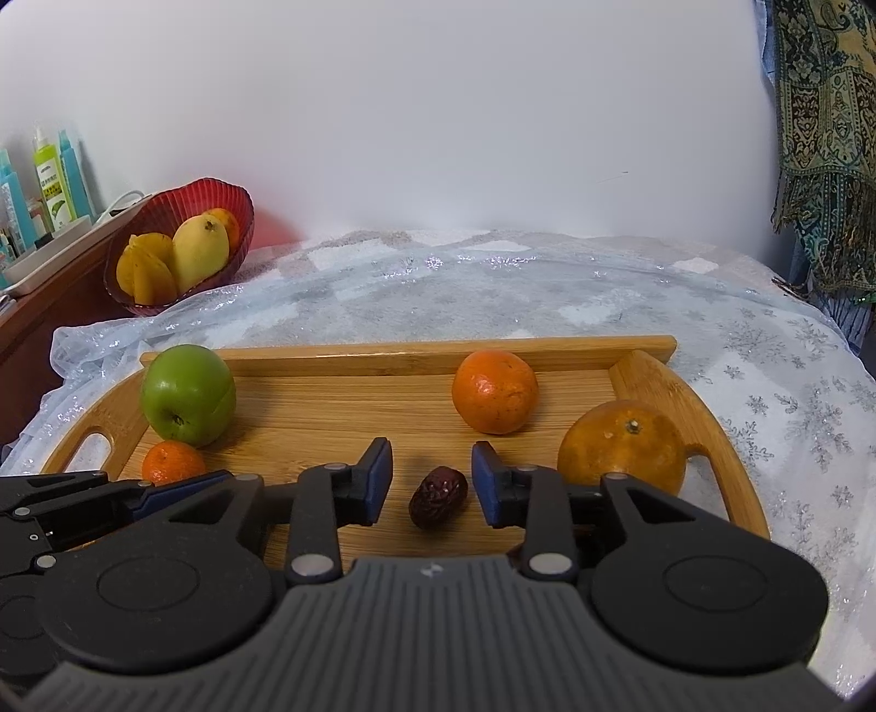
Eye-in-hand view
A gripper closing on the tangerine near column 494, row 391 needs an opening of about four centimetres.
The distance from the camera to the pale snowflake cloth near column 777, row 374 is twenty-one centimetres.
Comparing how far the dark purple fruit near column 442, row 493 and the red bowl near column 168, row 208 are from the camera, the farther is the red bowl.
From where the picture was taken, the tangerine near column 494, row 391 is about eighteen centimetres away.
